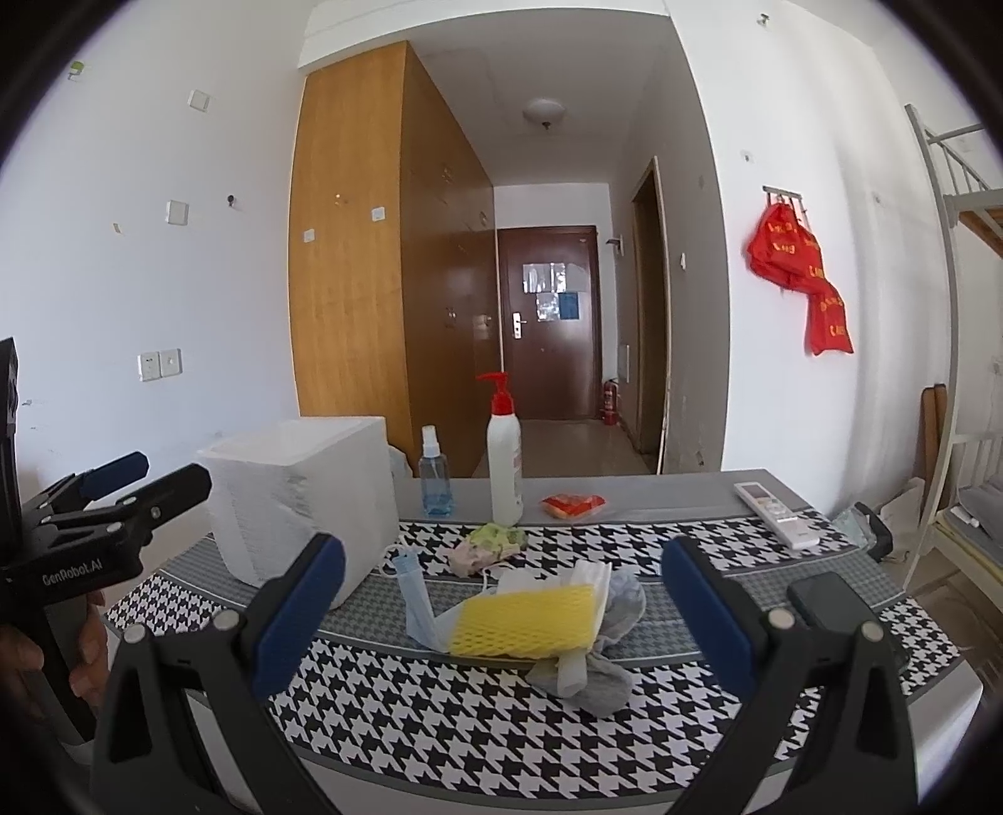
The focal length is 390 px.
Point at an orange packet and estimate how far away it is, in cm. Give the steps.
Location: (574, 503)
Opposite edges: (543, 506), (602, 506)
Size in pixels = 602 - 543 = 59 px
True size ≈ 8.0 cm
Depth = focal length · true size / size in pixels = 390 · 8.0 / 59 = 52.9 cm
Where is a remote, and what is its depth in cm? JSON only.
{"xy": [778, 515], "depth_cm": 40.1}
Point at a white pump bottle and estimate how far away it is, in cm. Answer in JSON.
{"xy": [505, 464], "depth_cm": 47.2}
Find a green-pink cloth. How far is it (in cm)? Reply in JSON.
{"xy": [486, 546], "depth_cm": 41.4}
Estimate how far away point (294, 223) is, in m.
1.411
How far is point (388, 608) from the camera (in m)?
0.339
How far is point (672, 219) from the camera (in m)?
1.669
